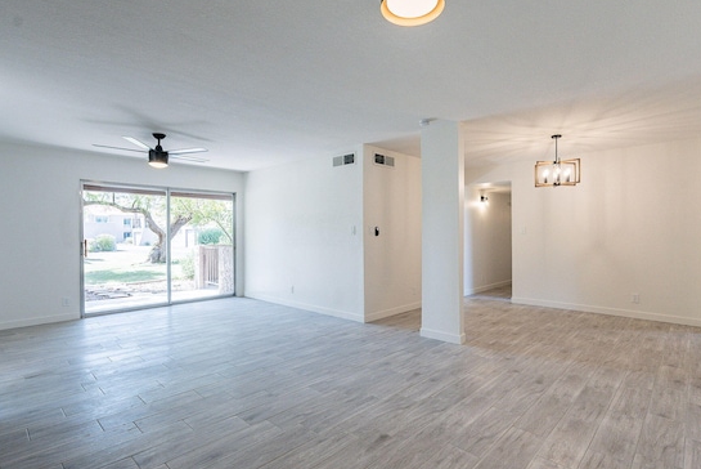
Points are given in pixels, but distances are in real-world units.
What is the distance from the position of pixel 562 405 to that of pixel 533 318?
3010 mm

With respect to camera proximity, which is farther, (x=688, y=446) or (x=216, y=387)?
(x=216, y=387)

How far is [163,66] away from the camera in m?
2.87

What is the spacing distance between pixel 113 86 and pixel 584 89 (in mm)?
4302

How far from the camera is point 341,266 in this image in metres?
5.83

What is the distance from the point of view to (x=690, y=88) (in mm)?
3037

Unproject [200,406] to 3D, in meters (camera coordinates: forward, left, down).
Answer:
(2.86, 1.21, 1.39)

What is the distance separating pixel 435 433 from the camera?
7.75ft

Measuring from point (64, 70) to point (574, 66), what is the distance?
13.4ft

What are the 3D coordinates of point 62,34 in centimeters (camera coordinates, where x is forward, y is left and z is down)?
(241, 188, -131)

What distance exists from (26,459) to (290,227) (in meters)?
4.90

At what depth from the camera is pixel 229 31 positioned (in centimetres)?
234

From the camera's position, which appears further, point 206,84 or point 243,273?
point 243,273

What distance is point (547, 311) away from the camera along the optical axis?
5.93 m

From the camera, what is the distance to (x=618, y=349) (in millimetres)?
3912

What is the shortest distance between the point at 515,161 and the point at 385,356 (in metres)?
4.81

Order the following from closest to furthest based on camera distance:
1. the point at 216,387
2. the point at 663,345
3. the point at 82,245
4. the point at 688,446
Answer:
the point at 688,446, the point at 216,387, the point at 663,345, the point at 82,245

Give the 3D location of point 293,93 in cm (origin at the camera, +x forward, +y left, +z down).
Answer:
(339, 53, -135)

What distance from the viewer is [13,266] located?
216 inches

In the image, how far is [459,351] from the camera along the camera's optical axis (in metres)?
4.00

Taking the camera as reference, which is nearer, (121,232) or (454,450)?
(454,450)

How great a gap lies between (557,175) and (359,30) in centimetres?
375

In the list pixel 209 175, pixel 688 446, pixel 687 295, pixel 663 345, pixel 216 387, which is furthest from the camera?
pixel 209 175
